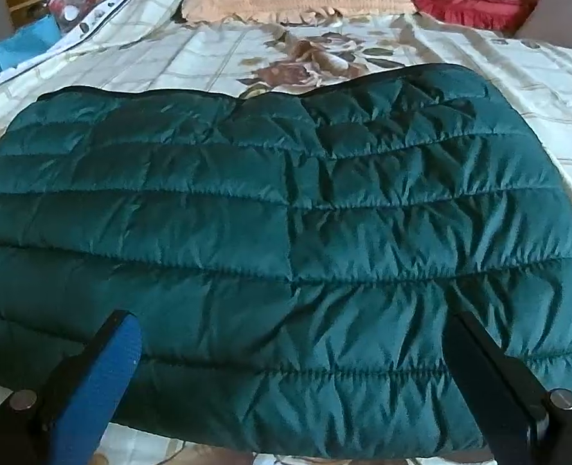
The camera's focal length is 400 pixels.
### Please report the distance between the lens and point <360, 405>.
6.2 inches

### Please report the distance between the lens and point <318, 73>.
21.1 inches

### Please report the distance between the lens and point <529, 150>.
8.2 inches

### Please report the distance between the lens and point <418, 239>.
7.4 inches

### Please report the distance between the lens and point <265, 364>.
6.4 inches

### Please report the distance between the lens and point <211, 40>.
28.1 inches

